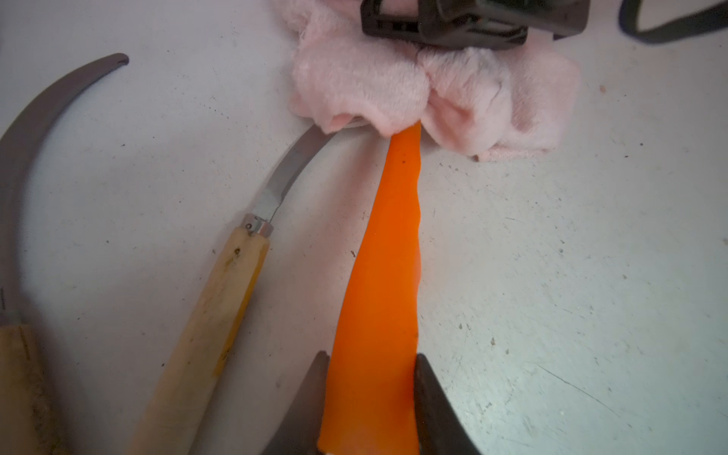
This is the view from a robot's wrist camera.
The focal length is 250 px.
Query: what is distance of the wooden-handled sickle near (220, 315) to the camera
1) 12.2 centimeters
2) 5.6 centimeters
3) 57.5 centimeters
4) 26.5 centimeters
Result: 1
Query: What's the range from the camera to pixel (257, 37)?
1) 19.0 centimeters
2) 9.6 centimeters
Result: 1
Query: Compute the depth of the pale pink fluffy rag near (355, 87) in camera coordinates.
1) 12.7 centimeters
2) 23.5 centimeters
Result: 1
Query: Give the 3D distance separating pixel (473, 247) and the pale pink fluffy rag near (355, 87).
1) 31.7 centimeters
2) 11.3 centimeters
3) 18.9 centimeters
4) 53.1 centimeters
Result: 2
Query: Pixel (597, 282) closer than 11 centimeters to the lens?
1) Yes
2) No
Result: 2
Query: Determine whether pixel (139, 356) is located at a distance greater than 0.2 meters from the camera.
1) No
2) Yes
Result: 1
